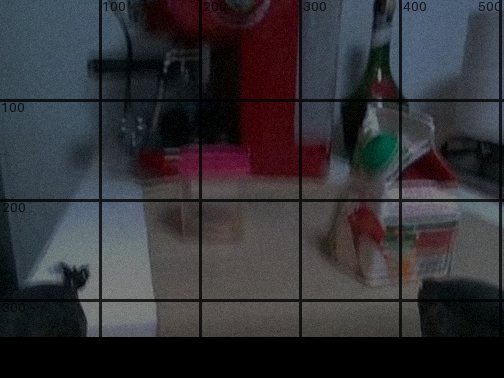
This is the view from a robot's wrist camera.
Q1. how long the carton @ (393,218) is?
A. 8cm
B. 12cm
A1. B.

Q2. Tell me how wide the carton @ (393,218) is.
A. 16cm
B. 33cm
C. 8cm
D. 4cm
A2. C.

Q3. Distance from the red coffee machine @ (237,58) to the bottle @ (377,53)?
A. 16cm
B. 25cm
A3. B.

